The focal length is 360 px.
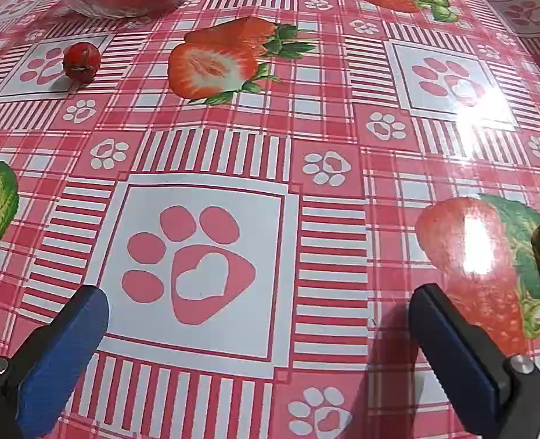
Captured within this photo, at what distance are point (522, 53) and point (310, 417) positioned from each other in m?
0.289

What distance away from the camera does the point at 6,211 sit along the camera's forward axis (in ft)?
0.432

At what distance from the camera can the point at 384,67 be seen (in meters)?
0.184

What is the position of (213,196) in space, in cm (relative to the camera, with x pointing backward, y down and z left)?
(-13.7, -0.9, 2.2)

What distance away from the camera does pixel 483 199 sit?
14.0 cm

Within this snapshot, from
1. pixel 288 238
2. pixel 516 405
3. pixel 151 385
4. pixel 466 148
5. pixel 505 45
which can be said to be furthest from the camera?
pixel 505 45

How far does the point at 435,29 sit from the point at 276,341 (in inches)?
9.32

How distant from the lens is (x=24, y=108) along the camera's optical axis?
167mm

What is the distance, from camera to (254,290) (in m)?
0.119

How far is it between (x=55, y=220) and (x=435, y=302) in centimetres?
14.4

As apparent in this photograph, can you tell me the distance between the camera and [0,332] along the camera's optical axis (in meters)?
0.105

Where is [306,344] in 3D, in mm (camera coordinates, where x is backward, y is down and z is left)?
(-110, 40, -12)

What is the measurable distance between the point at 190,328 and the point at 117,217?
0.054 meters

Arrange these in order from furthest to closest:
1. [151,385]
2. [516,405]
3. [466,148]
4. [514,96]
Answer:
1. [514,96]
2. [466,148]
3. [151,385]
4. [516,405]

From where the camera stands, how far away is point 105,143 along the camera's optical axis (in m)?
0.152

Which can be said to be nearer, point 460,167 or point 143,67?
point 460,167

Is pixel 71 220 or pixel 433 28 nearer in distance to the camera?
pixel 71 220

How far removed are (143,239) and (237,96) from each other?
8.5cm

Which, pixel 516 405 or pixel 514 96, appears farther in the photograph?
pixel 514 96

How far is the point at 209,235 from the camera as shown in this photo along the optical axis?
0.422 ft

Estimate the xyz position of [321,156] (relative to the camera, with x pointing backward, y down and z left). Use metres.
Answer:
(-0.149, -0.027, -0.022)

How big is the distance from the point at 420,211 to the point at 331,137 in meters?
0.051

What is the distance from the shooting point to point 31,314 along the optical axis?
0.360 feet
